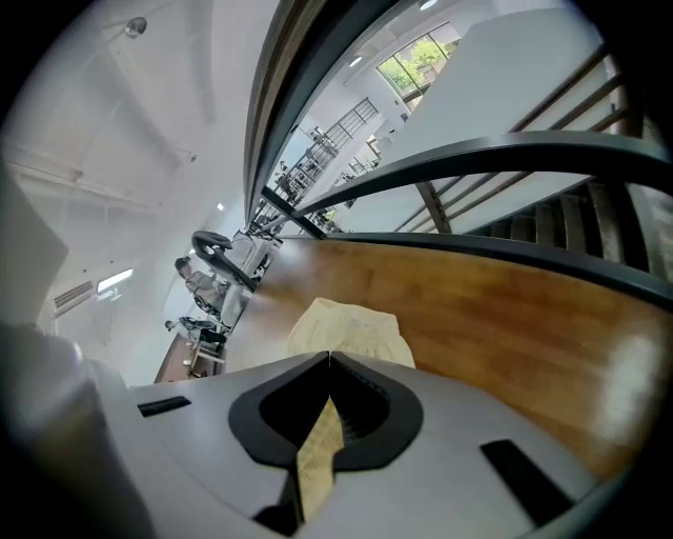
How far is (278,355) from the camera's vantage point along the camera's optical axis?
31.4cm

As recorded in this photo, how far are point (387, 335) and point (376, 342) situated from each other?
0.61 inches

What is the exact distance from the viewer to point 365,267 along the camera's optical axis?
25.9 cm

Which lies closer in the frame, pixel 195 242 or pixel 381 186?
pixel 381 186

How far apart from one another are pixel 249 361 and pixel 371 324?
0.405 metres

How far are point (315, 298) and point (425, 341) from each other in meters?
0.221

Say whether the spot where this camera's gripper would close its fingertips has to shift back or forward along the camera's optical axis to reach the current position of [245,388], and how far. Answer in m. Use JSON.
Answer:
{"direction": "back", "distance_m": 0.053}

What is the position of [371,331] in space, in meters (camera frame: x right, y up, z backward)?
(0.048, -0.069, -0.186)

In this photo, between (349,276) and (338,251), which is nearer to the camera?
(349,276)

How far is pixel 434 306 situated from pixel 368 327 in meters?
0.083

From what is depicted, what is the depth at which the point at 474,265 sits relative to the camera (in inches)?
5.27

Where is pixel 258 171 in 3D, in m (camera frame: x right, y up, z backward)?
(-0.194, 0.270, -0.351)

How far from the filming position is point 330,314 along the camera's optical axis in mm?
250

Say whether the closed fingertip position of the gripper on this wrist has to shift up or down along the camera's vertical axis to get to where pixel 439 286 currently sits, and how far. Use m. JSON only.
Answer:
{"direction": "up", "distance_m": 0.040}

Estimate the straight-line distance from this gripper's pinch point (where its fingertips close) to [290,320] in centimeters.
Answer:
26.2

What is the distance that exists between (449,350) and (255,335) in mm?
508

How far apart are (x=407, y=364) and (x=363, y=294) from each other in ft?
0.383

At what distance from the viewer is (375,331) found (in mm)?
183

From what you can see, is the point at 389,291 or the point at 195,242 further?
the point at 195,242

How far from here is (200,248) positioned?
2.349 ft

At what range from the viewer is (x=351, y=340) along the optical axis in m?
0.198

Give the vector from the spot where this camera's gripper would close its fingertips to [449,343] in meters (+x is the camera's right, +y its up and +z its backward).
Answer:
(0.113, -0.010, -0.013)

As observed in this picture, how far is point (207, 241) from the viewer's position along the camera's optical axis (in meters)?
0.742

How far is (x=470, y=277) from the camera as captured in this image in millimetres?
132

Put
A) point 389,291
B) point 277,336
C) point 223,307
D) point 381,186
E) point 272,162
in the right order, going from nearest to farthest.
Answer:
point 389,291, point 381,186, point 272,162, point 277,336, point 223,307

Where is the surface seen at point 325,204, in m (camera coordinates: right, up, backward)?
(-0.021, 0.198, -0.430)

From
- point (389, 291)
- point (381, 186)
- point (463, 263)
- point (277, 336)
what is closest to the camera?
point (463, 263)
